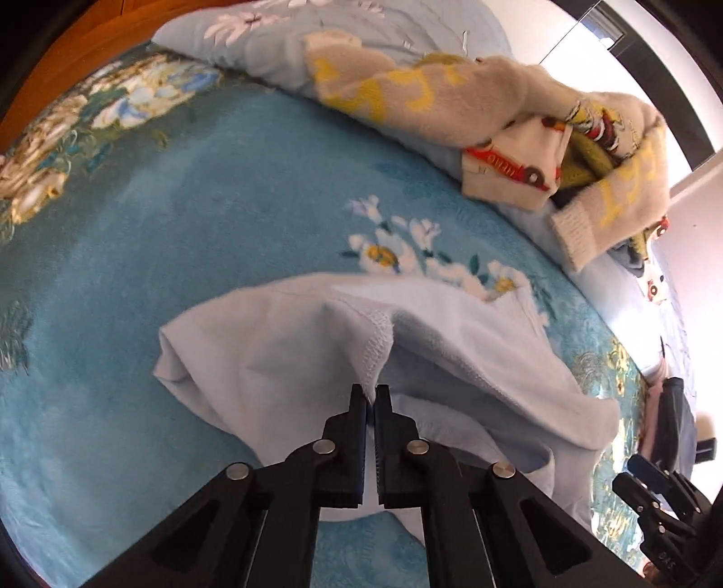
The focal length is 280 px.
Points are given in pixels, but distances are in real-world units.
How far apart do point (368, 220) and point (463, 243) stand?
0.10 meters

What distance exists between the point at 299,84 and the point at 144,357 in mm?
324

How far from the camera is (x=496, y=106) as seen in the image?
203 mm

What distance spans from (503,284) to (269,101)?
0.34 meters

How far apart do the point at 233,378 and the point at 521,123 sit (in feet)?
1.15

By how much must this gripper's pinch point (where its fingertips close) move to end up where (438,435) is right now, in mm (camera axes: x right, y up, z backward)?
(43, -36, -19)

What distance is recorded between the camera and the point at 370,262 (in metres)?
0.21

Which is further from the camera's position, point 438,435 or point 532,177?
point 532,177

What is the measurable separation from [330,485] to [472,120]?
1.030 feet

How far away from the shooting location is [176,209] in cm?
17.5

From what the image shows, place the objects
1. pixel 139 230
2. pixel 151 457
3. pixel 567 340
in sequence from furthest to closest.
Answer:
pixel 567 340 → pixel 139 230 → pixel 151 457

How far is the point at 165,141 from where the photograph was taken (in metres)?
0.19

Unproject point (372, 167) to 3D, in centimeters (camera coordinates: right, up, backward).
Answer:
(0.7, 14.9, -25.1)

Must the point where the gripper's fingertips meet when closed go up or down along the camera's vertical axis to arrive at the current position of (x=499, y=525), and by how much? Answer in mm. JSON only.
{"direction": "down", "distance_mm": 18}

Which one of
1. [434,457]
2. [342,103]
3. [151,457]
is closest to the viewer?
[434,457]

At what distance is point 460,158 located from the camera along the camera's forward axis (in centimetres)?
25.0

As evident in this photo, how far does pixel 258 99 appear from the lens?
0.789 feet

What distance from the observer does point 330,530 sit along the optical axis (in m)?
0.14

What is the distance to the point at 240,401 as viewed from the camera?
13.2 cm

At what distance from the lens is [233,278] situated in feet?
0.58

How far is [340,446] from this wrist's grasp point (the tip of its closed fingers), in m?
0.05

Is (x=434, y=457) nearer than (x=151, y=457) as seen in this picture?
Yes

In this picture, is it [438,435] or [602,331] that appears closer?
[438,435]

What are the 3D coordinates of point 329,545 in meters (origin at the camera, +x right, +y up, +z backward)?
(-0.024, -0.154, -0.138)

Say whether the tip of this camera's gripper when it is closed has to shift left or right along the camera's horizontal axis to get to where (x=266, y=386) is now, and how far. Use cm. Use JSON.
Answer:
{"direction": "left", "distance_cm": 4.9}

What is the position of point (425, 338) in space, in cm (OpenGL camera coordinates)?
(2.8, -1.0, -12.7)

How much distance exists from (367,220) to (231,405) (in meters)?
0.17
